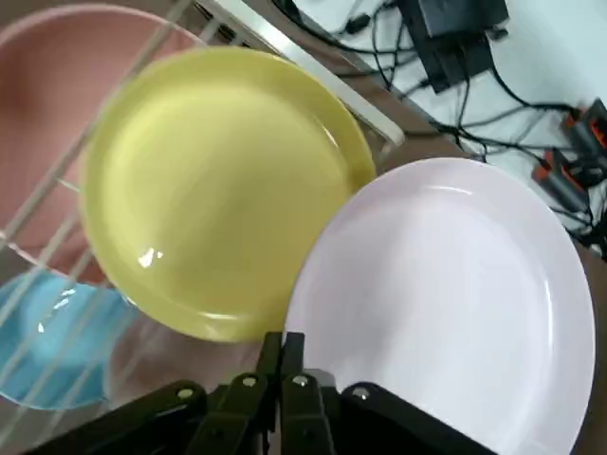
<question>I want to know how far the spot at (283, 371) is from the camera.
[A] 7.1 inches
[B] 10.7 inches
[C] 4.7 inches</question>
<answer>C</answer>
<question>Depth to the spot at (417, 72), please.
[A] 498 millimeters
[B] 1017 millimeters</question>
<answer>A</answer>
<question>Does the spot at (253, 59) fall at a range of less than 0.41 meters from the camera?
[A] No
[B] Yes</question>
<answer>B</answer>
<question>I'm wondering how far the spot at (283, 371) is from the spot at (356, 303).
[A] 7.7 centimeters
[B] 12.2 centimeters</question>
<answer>A</answer>
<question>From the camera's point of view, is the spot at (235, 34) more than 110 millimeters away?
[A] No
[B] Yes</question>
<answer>B</answer>
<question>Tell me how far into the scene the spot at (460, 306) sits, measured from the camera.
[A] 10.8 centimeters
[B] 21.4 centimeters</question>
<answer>B</answer>
